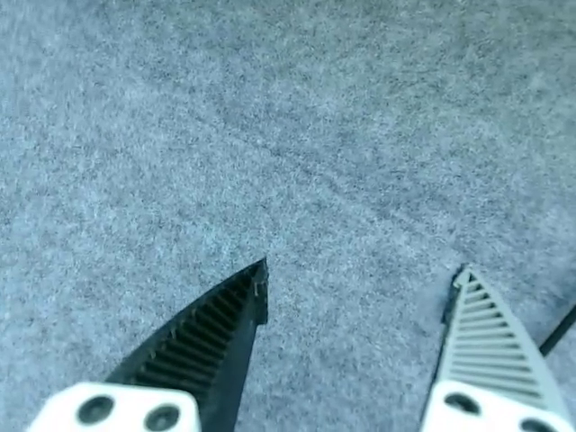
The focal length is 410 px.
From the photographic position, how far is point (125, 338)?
19.0 centimetres

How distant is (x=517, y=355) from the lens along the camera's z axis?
0.086m

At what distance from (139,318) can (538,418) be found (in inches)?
6.48

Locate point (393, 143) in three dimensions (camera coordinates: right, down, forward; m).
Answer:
(0.047, -0.032, 0.179)

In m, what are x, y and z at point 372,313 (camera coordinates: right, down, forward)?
(0.035, 0.040, 0.167)

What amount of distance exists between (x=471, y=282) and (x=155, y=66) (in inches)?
7.33

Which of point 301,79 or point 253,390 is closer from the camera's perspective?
point 253,390

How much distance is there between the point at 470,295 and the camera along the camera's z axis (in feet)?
0.348

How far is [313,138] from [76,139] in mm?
128

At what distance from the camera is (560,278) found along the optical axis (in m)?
0.154

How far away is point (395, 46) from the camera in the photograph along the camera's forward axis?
0.187m

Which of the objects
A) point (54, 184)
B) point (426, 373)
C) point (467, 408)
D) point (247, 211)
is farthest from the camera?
point (54, 184)

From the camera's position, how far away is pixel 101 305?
0.196m

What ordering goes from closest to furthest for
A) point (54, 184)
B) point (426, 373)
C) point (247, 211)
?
point (426, 373) → point (247, 211) → point (54, 184)

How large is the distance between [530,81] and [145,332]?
0.201 m

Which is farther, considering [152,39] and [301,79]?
[152,39]

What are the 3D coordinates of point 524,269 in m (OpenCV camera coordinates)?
(0.091, 0.021, 0.157)

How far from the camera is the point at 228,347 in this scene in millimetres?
96

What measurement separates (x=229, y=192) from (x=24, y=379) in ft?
0.440

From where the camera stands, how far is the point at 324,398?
0.536 feet

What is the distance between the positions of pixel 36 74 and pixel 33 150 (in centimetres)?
4.7

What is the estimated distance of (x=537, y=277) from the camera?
156 mm

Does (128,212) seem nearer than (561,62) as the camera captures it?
No
